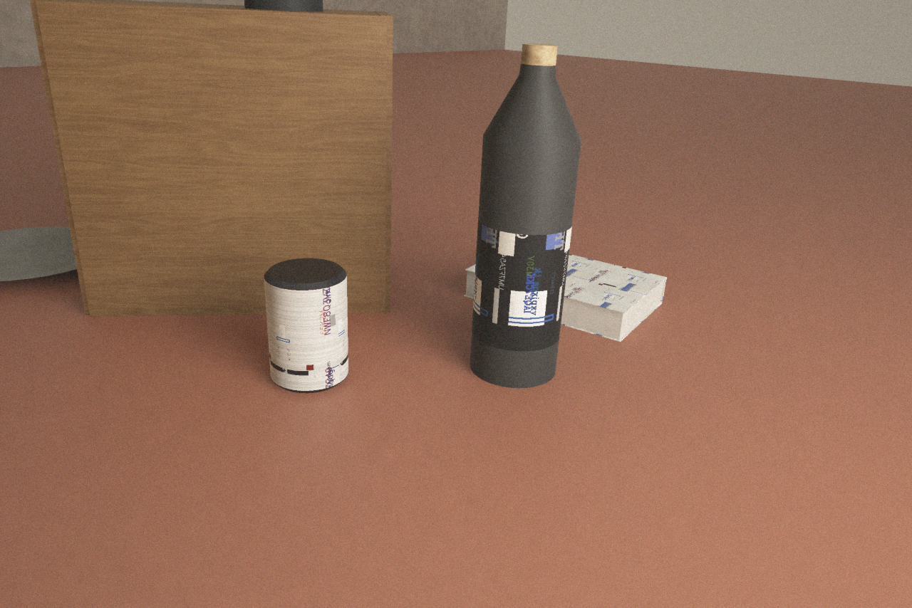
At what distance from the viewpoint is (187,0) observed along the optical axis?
358.5 cm

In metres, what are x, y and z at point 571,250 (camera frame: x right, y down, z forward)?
(0.176, -0.081, 1.081)

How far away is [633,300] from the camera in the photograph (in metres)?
0.813

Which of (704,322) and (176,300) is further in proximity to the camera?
(704,322)

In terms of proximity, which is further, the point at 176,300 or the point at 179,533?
the point at 176,300

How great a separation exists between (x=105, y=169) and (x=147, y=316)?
16.8 centimetres

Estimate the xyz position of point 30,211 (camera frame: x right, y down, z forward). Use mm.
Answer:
(-685, -149, 1144)

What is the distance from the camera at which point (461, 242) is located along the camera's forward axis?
1096mm

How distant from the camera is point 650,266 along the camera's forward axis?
103.1cm

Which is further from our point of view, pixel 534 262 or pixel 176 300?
pixel 176 300

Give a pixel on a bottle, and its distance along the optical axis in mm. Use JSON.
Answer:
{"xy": [524, 228], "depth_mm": 624}

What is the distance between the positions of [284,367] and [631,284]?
43.3cm

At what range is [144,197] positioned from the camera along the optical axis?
749 millimetres

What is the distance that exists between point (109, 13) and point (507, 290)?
46.2 cm

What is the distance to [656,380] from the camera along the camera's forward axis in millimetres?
714

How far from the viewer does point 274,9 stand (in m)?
0.735

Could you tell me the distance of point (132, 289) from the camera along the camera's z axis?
0.786m

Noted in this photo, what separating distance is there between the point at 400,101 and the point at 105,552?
2297 mm
